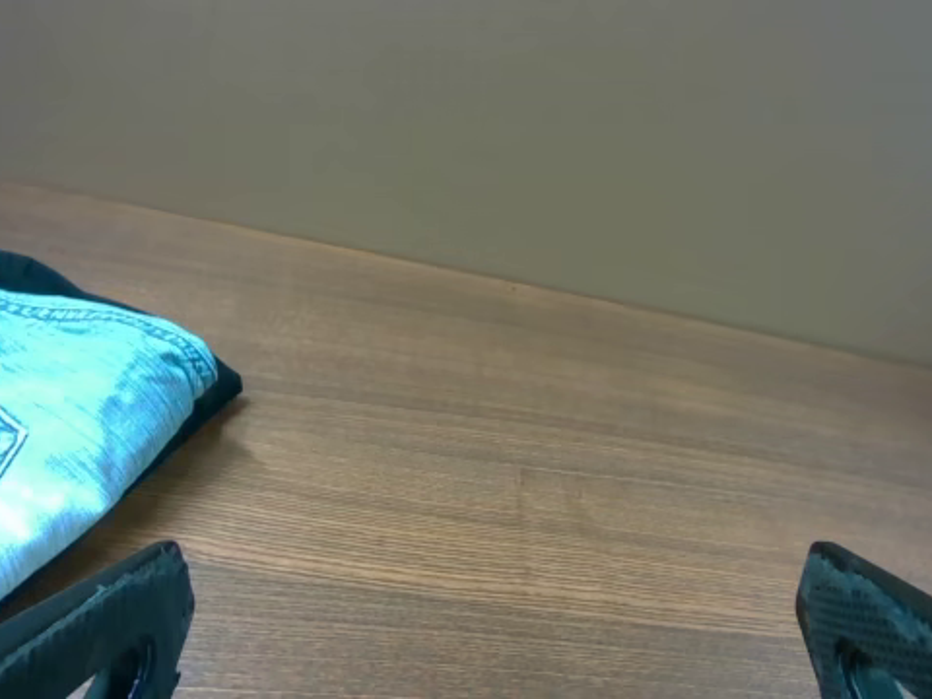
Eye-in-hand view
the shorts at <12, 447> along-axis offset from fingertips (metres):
0.138
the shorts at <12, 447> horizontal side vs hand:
left
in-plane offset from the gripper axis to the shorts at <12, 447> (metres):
0.198 to the left, then 0.074 down
